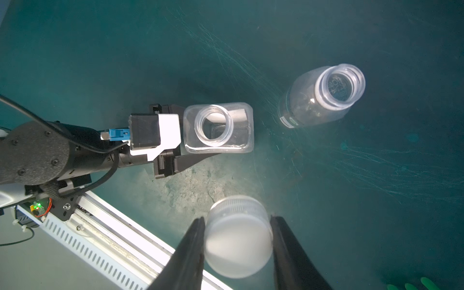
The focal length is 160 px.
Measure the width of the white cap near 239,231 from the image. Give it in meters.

0.035 m or so.

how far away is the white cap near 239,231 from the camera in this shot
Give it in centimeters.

Estimated at 8.3 cm.

